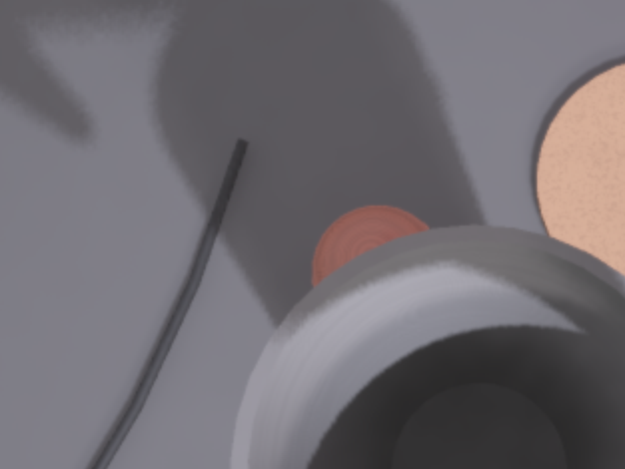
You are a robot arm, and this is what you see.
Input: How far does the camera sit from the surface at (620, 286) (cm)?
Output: 13.9 centimetres
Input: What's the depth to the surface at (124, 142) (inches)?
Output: 11.7 inches
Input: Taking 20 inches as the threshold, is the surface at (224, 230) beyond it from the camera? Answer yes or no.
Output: no
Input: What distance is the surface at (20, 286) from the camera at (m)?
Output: 0.289 metres
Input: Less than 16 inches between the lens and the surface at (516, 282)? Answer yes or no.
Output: yes
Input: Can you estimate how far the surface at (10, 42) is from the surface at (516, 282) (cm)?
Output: 22.4 centimetres
